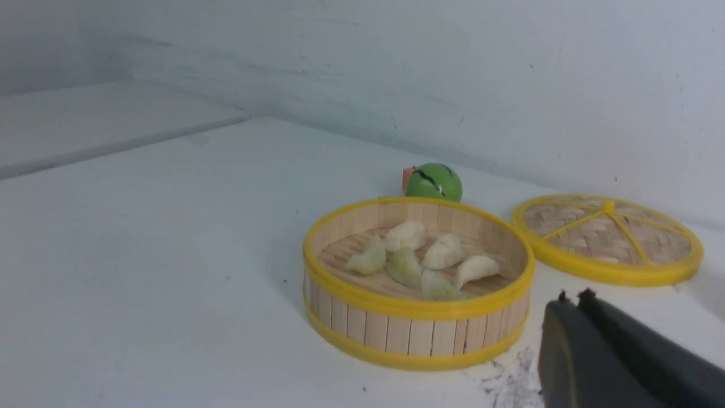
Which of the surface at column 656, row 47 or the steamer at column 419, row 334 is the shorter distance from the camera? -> steamer at column 419, row 334
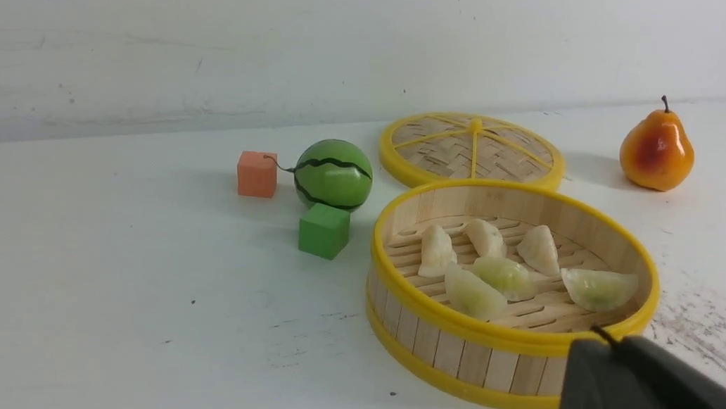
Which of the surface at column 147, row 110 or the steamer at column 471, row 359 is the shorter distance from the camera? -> steamer at column 471, row 359
